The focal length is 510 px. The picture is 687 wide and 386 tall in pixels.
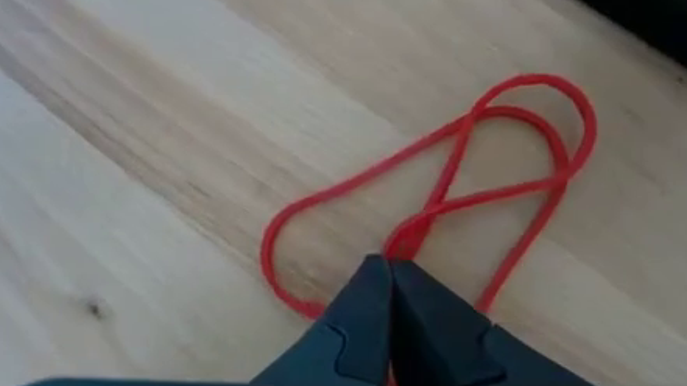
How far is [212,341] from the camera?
4.05 inches

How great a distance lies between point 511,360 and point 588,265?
4.4 cm

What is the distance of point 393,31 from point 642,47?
5.0 centimetres

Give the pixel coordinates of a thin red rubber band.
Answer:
(450, 200)

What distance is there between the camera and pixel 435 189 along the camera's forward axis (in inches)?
4.03

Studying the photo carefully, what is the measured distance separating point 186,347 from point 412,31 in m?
0.08

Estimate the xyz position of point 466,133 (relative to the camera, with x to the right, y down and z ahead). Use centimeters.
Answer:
(2.5, -1.2, 10.2)

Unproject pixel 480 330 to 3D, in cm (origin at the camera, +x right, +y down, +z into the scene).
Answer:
(2.0, 2.0, 7.3)

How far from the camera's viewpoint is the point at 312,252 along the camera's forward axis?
0.10 metres

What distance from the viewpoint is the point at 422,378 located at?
0.255 feet

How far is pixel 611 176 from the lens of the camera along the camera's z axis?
0.10 meters

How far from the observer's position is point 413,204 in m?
0.10

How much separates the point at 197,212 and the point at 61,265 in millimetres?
32

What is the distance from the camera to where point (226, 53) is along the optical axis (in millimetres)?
109

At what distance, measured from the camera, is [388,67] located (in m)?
0.11
